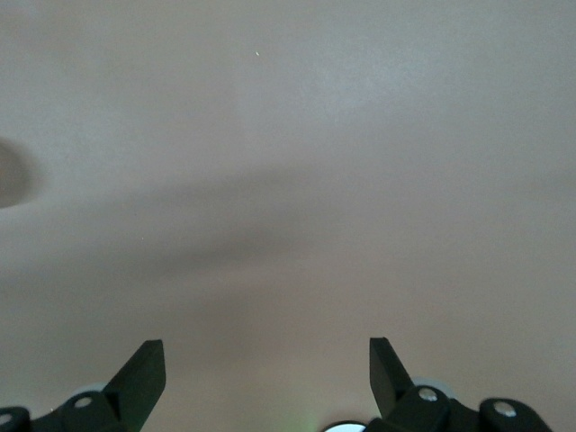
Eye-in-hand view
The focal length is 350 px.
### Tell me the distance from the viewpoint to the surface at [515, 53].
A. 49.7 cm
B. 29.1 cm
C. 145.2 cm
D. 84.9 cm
A. 49.7 cm

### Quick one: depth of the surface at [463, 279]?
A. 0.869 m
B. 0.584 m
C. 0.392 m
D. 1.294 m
B. 0.584 m

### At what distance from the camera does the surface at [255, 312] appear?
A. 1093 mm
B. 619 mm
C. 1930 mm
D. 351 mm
B. 619 mm

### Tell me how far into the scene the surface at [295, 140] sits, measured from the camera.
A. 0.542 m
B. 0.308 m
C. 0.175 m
A. 0.542 m

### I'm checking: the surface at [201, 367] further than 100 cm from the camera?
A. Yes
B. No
B. No

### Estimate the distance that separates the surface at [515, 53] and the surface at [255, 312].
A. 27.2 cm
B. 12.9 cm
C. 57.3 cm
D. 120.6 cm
C. 57.3 cm

